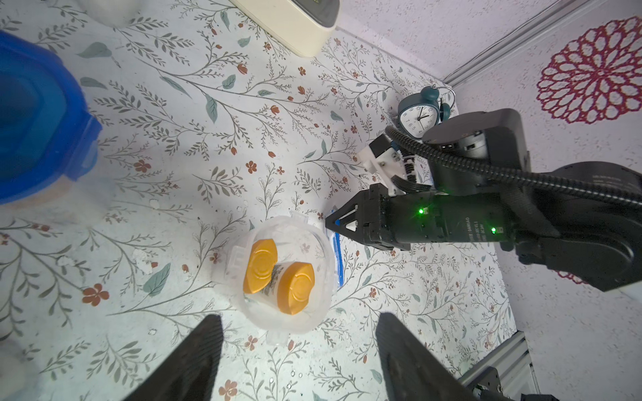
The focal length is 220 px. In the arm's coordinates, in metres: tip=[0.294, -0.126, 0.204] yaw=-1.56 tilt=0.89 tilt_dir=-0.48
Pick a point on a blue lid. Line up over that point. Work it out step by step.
Blue lid: pixel (50, 130)
Spot straight below the gripper: (220, 291)
Error right in the image ≈ -0.113 m
Error up in the image ≈ 0.083 m
Image right, in the arm's axes = (cos(yaw), sin(yaw)) = (cos(-1.56), sin(-1.56)) = (0.011, -1.000)
Image up, in the arm's axes = (-sin(yaw), cos(yaw)) = (1.000, 0.011)
Move = error right * image right + error up * image up = -0.113 * (0.011, -1.000) + 0.083 * (1.000, 0.011) = (0.082, 0.114) m
Target = tip + move = (0.294, -0.126) + (0.082, 0.114) = (0.376, -0.012) m
Length of the move = sqrt(0.082^2 + 0.114^2) = 0.140 m
Already lined up (within 0.02 m)? 0.140 >= 0.02, so no
